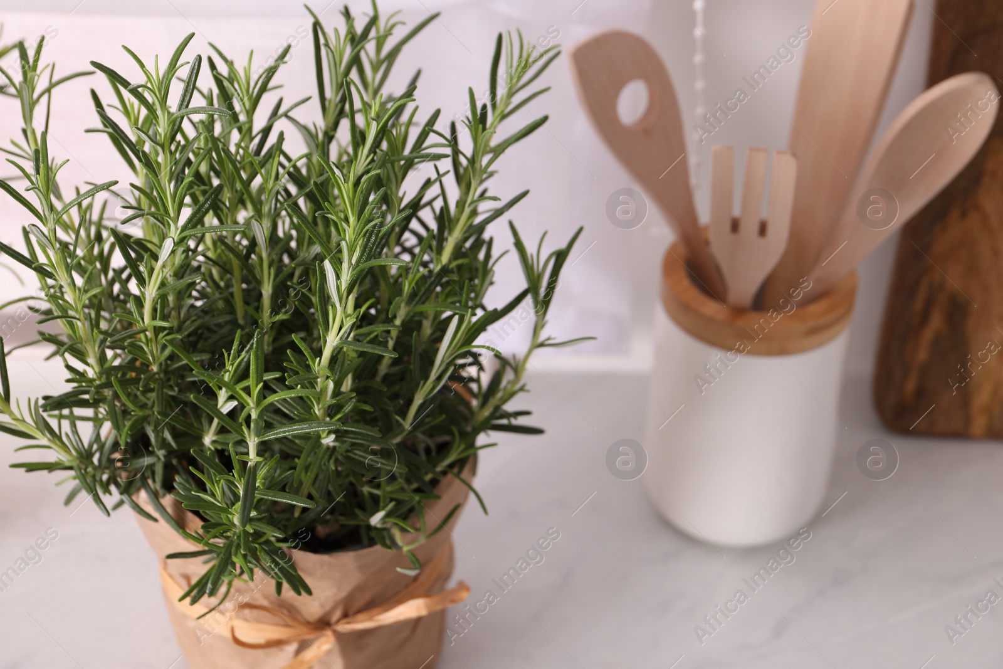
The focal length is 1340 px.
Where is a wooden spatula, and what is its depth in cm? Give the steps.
Location: (645, 135)
Endpoints: (599, 34), (721, 297)
Apparent size = √((721 - 599)² + (297 - 34)²) = 290 px
Physical size ≈ 15.8 cm
Depth = focal length · physical size / apparent size = 1340 · 15.8 / 290 = 73.0 cm
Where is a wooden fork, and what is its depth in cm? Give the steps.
Location: (748, 231)
Endpoints: (740, 307), (756, 148)
Apparent size = √((756 - 740)² + (307 - 148)²) = 160 px
Physical size ≈ 8.6 cm
Depth = focal length · physical size / apparent size = 1340 · 8.6 / 160 = 72.0 cm
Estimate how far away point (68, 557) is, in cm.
80.8
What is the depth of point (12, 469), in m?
0.848
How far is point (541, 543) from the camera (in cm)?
82.4
